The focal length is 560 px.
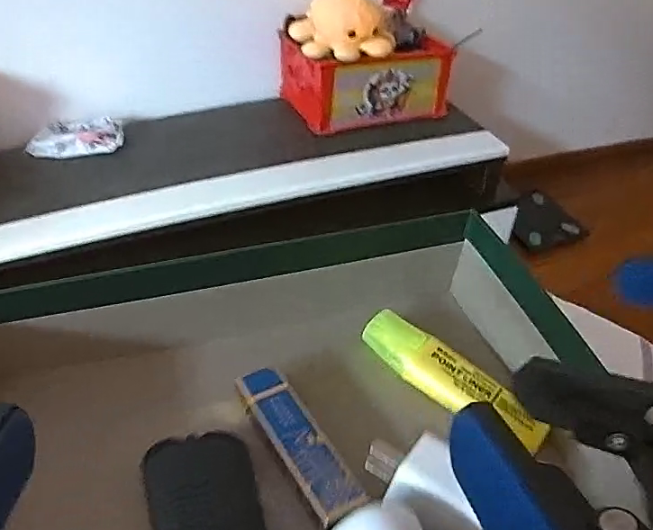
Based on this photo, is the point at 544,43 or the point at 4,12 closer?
the point at 4,12

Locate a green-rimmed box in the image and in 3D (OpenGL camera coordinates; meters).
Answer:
(215,262), at (-0.050, 0.001, -0.245)

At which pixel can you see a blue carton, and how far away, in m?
[296, 449], 0.216 m

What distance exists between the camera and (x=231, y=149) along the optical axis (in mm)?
1032

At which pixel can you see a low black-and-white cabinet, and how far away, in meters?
(197, 184), 0.937 meters

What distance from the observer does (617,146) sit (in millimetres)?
1969

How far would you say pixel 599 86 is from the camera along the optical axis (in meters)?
1.714

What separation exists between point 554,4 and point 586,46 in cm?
24.2

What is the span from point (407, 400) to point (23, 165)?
3.186ft

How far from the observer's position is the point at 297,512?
0.689ft

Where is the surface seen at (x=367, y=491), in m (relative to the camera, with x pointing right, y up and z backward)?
(0.020, -0.095, -0.221)

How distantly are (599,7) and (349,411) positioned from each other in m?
1.764

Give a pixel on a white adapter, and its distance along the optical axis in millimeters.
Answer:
(439, 490), 182 millimeters

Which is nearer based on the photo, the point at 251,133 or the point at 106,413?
the point at 106,413

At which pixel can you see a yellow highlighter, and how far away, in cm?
(454, 381), 24.9 cm

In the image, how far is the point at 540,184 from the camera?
179.2 centimetres

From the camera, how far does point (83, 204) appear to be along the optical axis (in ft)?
2.863

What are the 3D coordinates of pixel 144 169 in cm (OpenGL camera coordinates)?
(-32.7, 17.4, -95.8)

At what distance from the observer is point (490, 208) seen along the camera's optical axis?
3.860 feet

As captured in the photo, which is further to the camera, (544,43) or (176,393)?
(544,43)

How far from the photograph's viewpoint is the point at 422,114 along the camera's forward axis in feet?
3.860

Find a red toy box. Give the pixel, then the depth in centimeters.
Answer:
(368,85), 107.0 centimeters

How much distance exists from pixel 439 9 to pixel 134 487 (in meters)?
1.346
